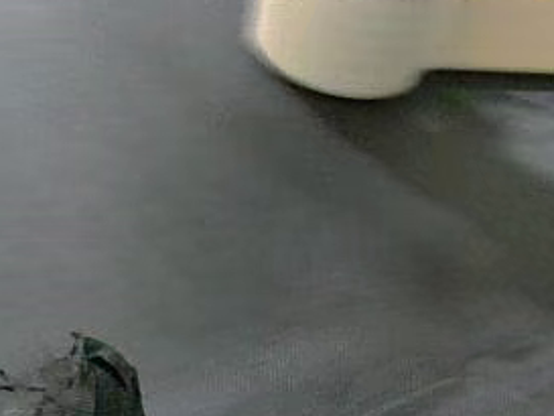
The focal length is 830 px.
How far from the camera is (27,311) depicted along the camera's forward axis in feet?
0.531

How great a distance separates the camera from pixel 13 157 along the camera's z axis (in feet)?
0.654

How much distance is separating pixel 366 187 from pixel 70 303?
83 mm

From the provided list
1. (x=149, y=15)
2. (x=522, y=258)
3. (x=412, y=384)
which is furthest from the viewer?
(x=149, y=15)

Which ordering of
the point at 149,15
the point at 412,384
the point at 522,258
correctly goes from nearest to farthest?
the point at 412,384 → the point at 522,258 → the point at 149,15

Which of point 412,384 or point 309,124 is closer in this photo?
point 412,384

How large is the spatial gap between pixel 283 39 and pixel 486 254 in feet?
0.299

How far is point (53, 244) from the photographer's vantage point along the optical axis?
178 mm

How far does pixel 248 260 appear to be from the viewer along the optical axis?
0.601 ft

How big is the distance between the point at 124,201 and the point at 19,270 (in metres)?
0.032

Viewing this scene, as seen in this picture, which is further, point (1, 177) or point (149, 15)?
point (149, 15)

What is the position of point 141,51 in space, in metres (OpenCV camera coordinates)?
(-0.039, -0.045, 0.249)

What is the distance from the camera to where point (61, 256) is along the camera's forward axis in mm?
175

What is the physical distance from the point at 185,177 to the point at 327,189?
0.116ft

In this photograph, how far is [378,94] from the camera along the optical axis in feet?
0.810

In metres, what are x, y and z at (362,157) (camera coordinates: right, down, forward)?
(0.023, -0.013, 0.223)

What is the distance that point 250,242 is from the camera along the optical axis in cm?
18.8

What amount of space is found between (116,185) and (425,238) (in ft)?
0.245

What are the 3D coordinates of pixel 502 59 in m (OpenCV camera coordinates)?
(0.075, -0.049, 0.271)

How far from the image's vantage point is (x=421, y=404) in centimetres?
15.8

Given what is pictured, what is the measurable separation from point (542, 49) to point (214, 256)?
15.1cm

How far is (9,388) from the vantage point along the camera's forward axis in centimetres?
8.6
